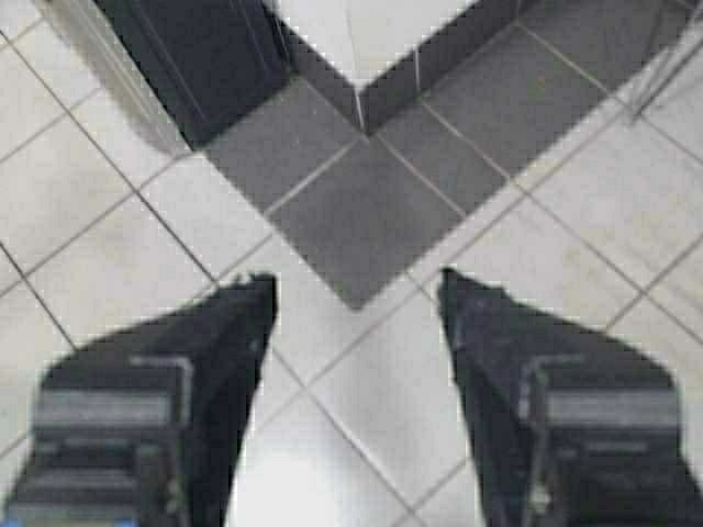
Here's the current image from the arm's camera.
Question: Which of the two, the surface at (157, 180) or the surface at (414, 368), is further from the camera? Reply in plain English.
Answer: Comparing how far the surface at (157, 180) and the surface at (414, 368) are from the camera, the farther is the surface at (157, 180).

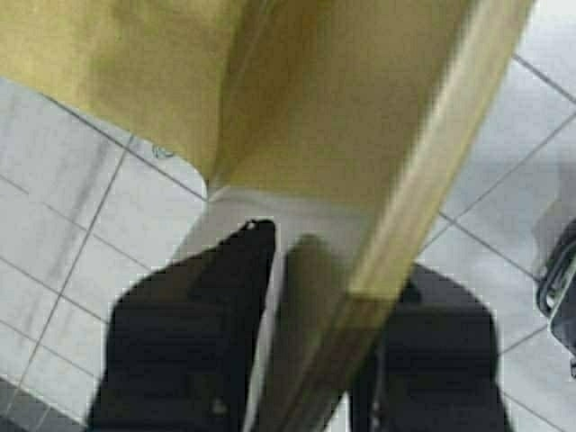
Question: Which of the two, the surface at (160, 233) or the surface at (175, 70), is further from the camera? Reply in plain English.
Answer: Comparing how far the surface at (160, 233) and the surface at (175, 70) are from the camera, the farther is the surface at (160, 233).

